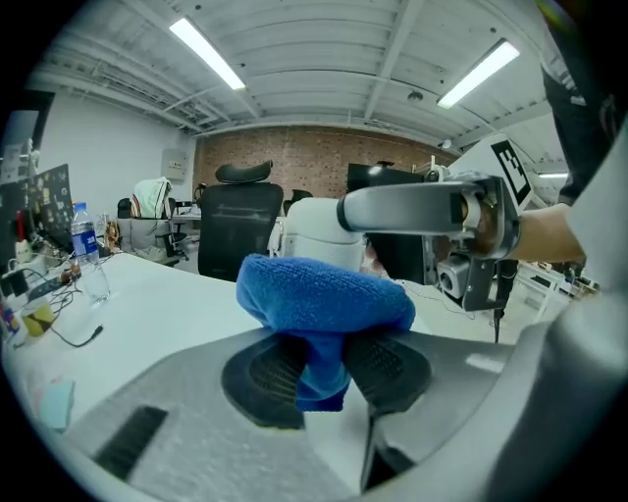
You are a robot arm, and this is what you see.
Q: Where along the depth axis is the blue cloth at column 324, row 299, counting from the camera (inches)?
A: Estimated at 2.9 inches.
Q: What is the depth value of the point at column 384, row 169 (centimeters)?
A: About 207.4 centimeters.
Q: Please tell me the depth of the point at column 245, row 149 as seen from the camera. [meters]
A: About 2.446 meters from the camera.
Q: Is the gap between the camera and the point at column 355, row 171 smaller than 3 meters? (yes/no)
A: yes
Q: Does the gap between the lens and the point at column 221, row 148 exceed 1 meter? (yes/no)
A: yes
